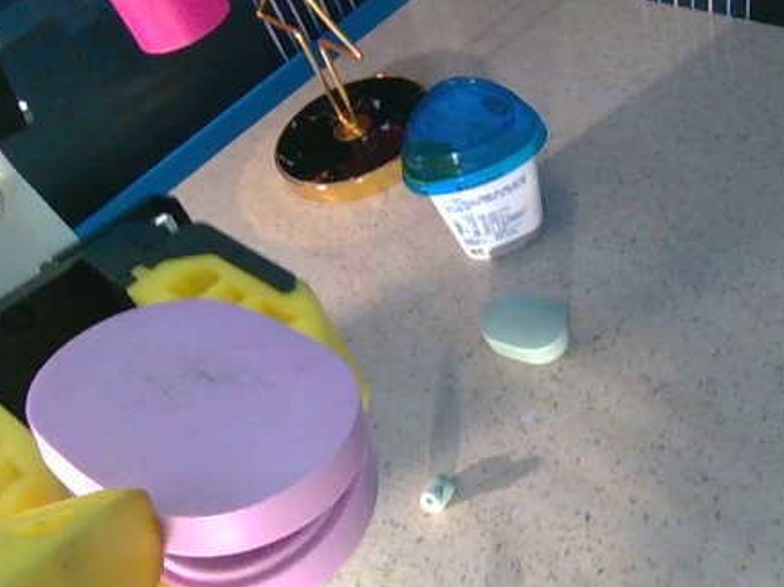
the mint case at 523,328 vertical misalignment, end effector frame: 6.5 inches down
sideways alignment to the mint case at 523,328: 1.0 inches to the right
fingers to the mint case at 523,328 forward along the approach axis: 12.5 inches
